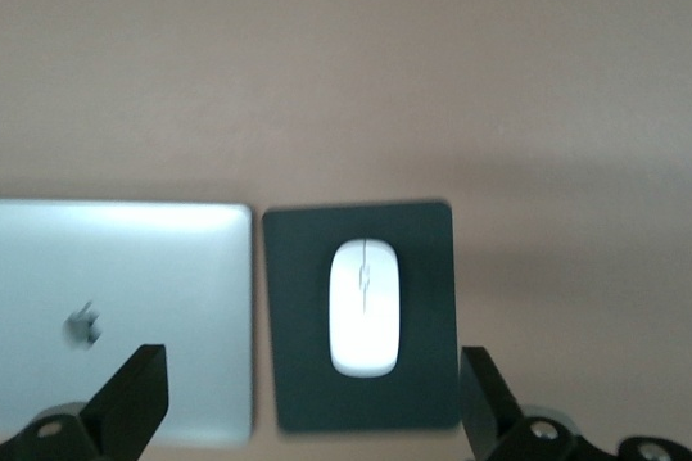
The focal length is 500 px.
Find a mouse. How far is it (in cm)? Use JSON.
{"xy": [363, 275], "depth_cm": 42.1}
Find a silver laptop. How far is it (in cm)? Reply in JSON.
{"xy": [50, 288], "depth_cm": 43.4}
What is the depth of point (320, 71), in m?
0.420
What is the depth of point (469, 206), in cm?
42.3
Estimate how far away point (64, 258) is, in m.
0.432
